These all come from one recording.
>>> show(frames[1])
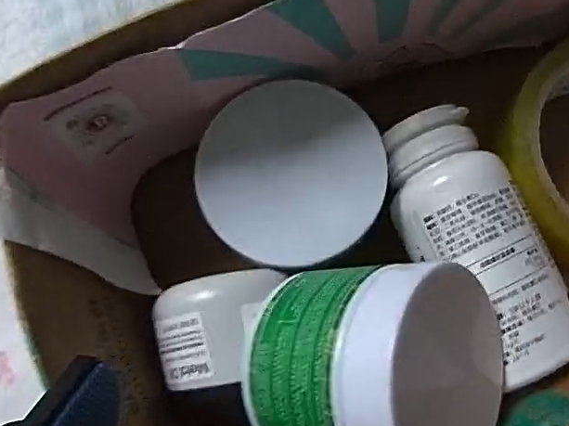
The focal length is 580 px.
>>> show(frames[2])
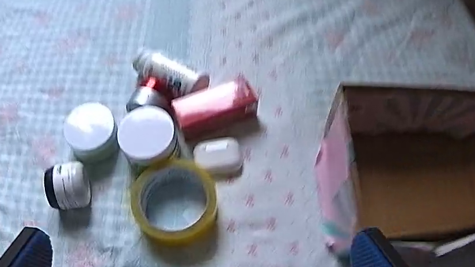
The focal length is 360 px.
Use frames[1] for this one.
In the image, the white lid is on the right.
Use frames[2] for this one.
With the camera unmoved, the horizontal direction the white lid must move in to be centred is right.
